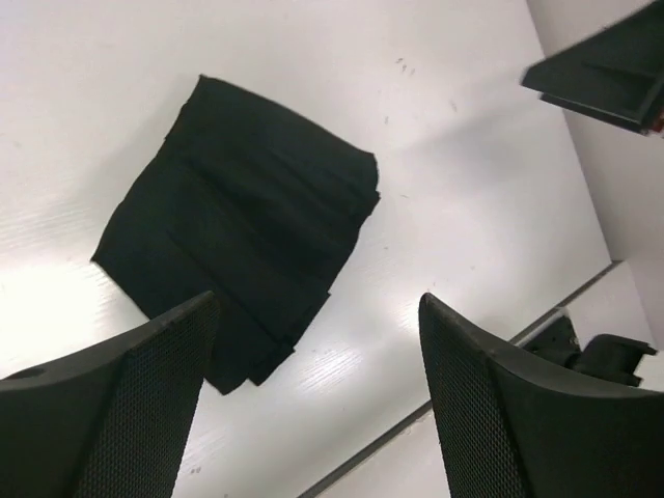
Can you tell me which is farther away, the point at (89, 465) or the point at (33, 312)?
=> The point at (33, 312).
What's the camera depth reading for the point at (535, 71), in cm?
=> About 27.6 cm.
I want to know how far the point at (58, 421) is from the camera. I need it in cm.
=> About 6.4 cm.
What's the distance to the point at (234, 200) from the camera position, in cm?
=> About 37.6 cm.
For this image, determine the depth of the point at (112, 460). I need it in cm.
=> About 8.0 cm.
